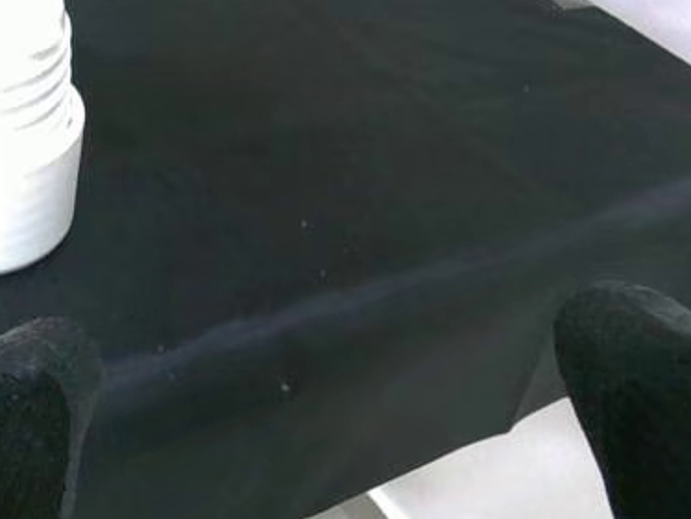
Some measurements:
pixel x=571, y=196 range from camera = 35.0 centimeters
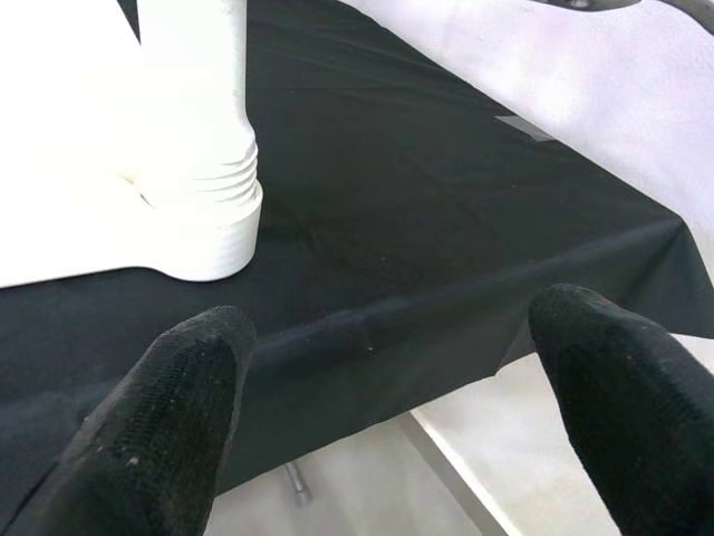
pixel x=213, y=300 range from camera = 23.8 centimeters
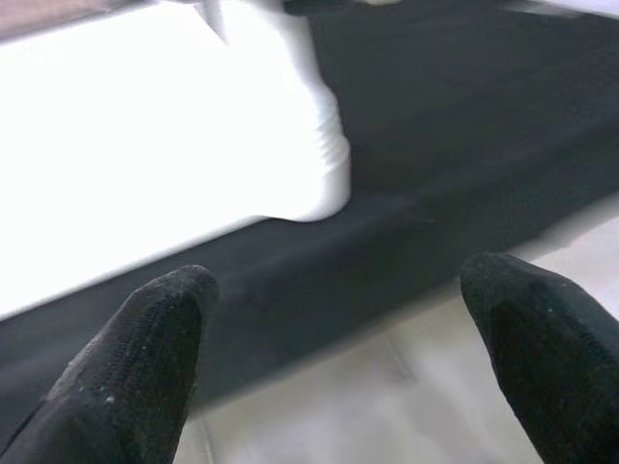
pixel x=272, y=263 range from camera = 26.0 centimeters
